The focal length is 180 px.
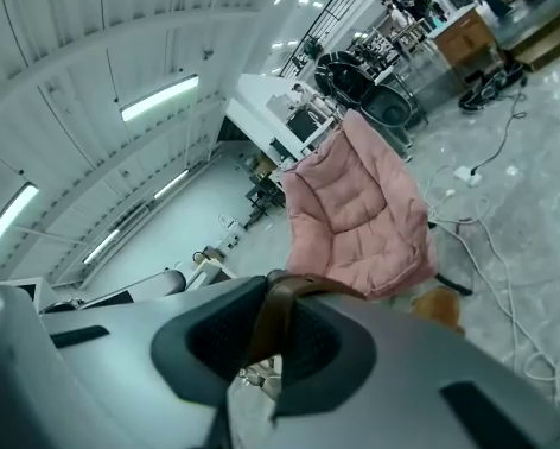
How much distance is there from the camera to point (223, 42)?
1777 mm

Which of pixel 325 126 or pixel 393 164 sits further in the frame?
pixel 325 126

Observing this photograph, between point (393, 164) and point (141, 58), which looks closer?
point (393, 164)

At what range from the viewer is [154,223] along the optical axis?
3.967 metres

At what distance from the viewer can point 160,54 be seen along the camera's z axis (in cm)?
123.4

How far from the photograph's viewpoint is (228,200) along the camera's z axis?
4.535m

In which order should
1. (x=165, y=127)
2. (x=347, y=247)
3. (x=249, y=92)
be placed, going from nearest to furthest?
(x=347, y=247), (x=165, y=127), (x=249, y=92)

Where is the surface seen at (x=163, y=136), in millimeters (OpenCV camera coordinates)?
(-2045, -1489, 2504)

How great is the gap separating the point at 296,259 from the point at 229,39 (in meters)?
3.222

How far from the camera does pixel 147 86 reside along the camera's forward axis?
1.508 metres

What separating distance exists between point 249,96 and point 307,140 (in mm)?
1502

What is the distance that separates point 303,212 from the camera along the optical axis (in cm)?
100.7

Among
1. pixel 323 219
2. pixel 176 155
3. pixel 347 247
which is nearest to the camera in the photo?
pixel 347 247

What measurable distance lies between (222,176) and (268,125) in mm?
2087

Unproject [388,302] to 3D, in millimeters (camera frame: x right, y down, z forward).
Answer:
(586, 436, 890)

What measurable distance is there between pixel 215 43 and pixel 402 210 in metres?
3.097

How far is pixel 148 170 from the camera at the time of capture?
3293mm

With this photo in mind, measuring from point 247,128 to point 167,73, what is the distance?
2.292 meters

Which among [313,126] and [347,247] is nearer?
[347,247]

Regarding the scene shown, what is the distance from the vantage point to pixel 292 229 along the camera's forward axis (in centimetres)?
97.3

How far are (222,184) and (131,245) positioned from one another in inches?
113.66

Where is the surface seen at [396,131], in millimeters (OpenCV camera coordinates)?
(1311, -972, 1623)

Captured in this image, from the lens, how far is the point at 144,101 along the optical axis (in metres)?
1.385
